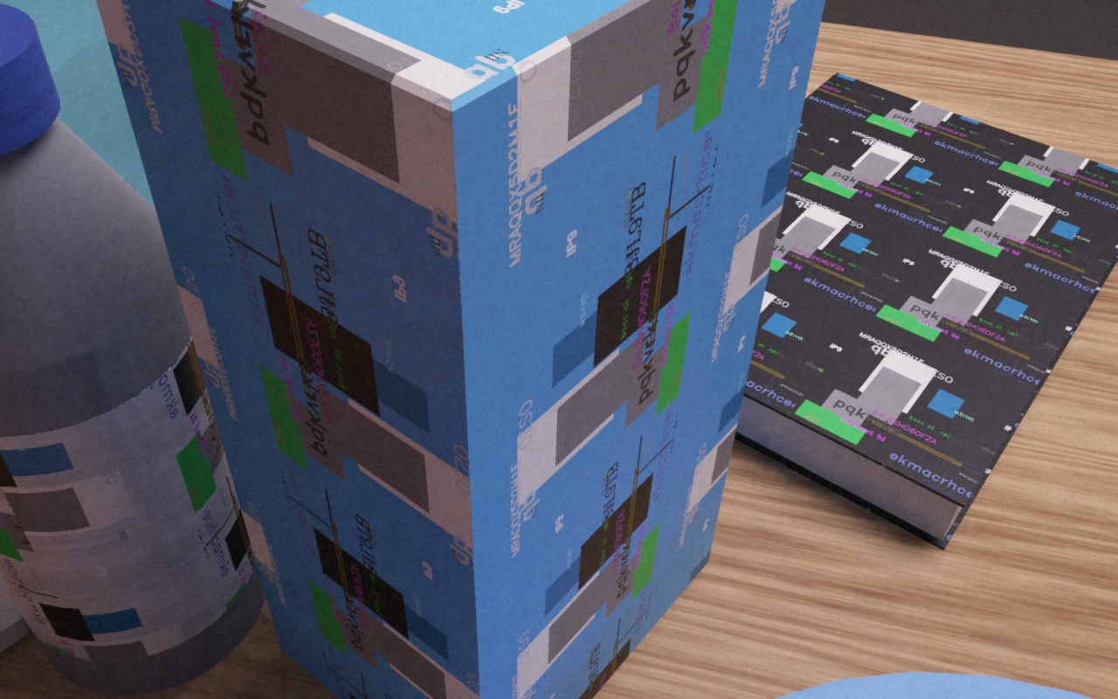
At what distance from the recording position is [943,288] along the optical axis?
12.89 inches

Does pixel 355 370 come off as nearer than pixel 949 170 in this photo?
Yes

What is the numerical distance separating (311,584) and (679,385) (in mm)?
84

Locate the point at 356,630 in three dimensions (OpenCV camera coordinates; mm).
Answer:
(-40, 56, 207)

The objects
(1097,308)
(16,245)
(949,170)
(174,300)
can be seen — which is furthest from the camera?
(949,170)

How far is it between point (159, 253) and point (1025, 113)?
0.384m

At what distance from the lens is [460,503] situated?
150mm

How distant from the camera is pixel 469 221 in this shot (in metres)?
0.117

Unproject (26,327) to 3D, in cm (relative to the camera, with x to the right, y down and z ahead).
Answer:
(-8.7, -0.4, 17.1)

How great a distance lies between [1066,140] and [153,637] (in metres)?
0.390

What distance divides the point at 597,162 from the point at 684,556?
14.0 cm

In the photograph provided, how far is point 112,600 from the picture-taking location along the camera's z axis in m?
0.216

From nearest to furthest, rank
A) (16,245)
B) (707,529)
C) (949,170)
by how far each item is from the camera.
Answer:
(16,245), (707,529), (949,170)

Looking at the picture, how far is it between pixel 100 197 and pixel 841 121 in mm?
296

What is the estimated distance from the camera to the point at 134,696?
240mm

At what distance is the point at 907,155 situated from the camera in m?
0.384

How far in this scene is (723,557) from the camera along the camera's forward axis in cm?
27.3

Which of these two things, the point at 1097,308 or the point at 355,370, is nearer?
the point at 355,370

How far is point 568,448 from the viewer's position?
166 millimetres

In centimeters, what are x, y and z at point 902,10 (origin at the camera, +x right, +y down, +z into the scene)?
(79.9, -78.9, 243.2)

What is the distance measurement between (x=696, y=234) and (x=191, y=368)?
0.101m

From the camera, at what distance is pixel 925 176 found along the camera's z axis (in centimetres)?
37.4
